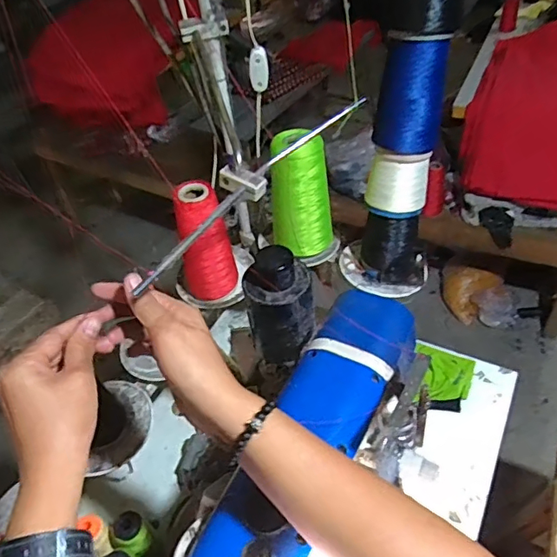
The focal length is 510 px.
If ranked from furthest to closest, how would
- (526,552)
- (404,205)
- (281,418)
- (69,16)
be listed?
1. (69,16)
2. (526,552)
3. (404,205)
4. (281,418)

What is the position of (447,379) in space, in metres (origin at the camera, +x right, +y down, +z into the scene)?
(0.280, 0.168, 0.840)

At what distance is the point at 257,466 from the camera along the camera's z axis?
363 millimetres

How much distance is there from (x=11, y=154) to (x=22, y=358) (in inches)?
97.82

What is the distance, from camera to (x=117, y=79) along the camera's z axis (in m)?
1.889

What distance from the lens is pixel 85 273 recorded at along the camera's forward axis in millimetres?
2226

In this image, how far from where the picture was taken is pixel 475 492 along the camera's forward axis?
28.60 inches

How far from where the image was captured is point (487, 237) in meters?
1.572

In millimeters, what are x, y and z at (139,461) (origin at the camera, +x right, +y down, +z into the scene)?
(-220, 288, 799)

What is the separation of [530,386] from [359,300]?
1.318 m

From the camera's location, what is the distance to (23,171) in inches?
98.91

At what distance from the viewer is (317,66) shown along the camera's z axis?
2.296 m

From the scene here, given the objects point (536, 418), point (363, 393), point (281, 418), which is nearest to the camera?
point (281, 418)

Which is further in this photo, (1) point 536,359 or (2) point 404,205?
(1) point 536,359

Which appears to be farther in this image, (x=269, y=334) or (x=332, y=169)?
(x=332, y=169)

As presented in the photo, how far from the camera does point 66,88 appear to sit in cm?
187.0

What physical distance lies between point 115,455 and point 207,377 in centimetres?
29.3

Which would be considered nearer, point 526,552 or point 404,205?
point 404,205

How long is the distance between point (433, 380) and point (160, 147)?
1.553 meters

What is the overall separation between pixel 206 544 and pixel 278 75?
218.7 cm

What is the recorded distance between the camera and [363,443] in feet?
1.605

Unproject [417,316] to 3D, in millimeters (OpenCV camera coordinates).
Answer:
(539, 146, 1961)

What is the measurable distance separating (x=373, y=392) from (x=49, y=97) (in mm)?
1889
